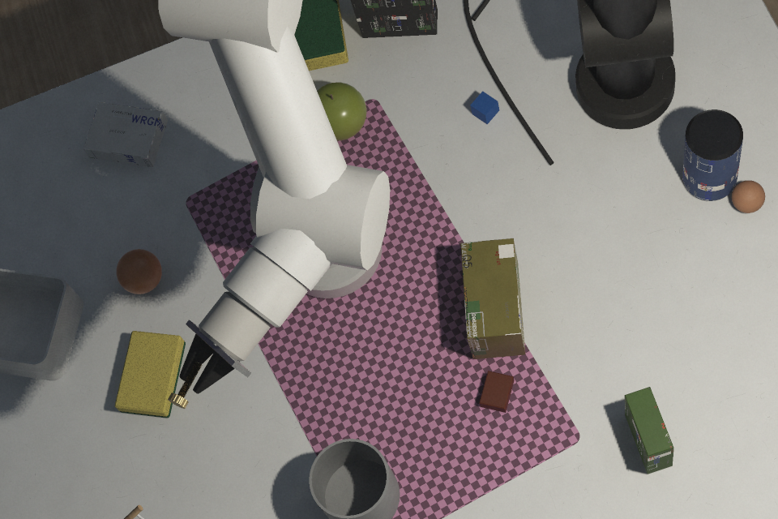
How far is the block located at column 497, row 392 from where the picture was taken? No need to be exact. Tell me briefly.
About 6 ft.
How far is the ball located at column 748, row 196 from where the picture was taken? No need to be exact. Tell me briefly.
About 6 ft.
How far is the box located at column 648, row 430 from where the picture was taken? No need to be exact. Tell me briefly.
About 6 ft.
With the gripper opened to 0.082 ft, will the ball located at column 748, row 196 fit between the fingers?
No
